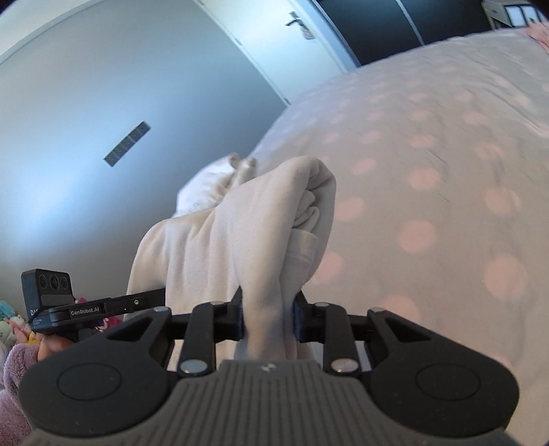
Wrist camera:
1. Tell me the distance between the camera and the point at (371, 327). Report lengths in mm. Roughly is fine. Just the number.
84
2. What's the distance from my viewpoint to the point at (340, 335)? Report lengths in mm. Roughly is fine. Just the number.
74
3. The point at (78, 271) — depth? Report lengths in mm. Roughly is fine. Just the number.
1358
